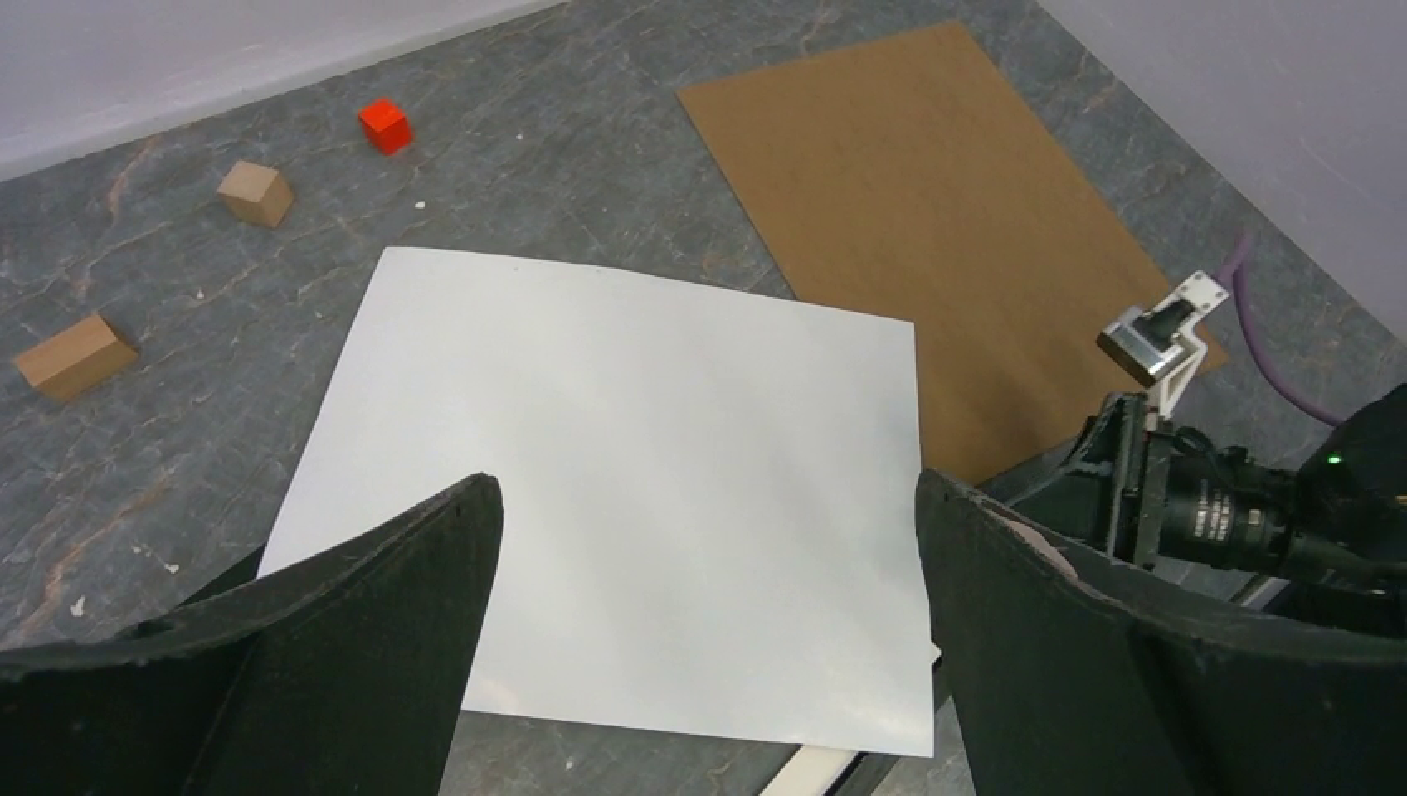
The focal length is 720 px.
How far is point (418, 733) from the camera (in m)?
0.107
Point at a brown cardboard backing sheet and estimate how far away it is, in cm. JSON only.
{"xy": [934, 223], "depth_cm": 58.5}
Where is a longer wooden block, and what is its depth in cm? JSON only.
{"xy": [85, 352], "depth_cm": 43.1}
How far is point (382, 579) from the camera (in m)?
0.096
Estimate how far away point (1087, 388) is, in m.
0.538
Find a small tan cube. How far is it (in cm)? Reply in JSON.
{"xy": [256, 191], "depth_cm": 48.6}
